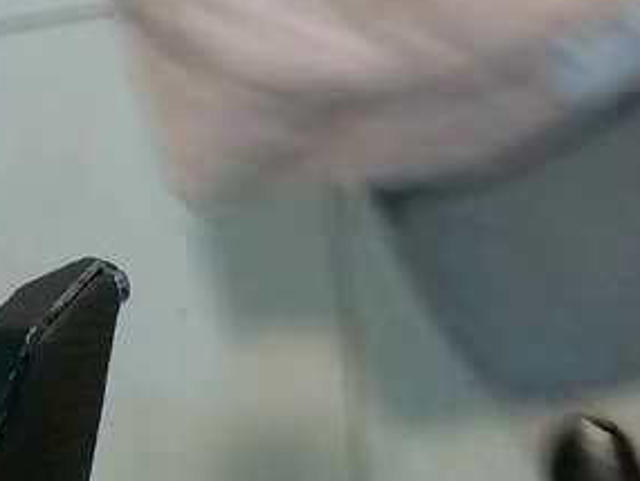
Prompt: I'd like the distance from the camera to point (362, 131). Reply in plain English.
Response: Point (362, 131) sits about 289 millimeters away.

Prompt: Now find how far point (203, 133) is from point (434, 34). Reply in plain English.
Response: ~83 millimeters

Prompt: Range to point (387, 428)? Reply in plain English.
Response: Close to 710 millimeters.

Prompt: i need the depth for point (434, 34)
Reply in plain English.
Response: Looks like 251 millimeters.

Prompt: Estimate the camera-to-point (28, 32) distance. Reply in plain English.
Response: Looks like 805 millimeters.

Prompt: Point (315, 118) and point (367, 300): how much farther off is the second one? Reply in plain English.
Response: The gap is 434 millimeters.

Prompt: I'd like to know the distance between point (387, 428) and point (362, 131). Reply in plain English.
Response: Approximately 459 millimeters.

